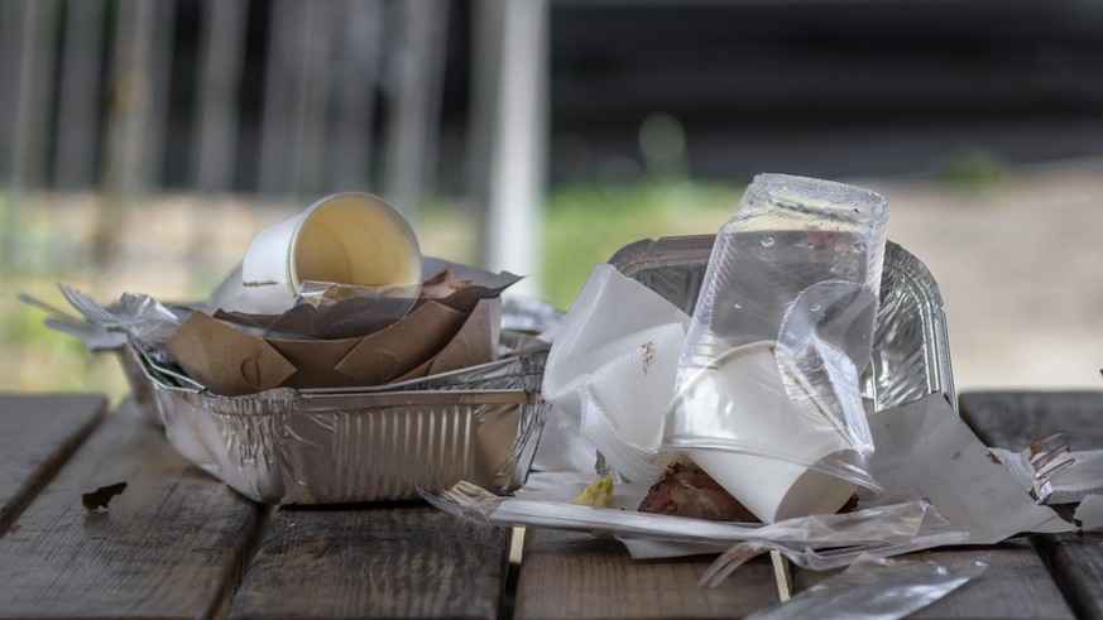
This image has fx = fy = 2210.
Looking through the camera, the crumpled brown paper is about 108.6 cm away.
The 3D distance between the crumpled brown paper @ <337, 357> and the aluminum foil tray @ <354, 431> comes to 3.7 cm.
The straight-line distance between the crumpled white napkin @ <614, 373> and the white paper cup @ <330, 253> is 22.0 cm.
From where the picture was taken, the aluminum foil tray @ <354, 431> is about 108.4 cm away.
The camera depth at the white paper cup @ <330, 253> is 119.0 cm.
The z-distance from the camera to the crumpled white napkin @ <614, 373> is 103.8 cm.
The depth of the spot at <324, 512> is 109.9 cm.
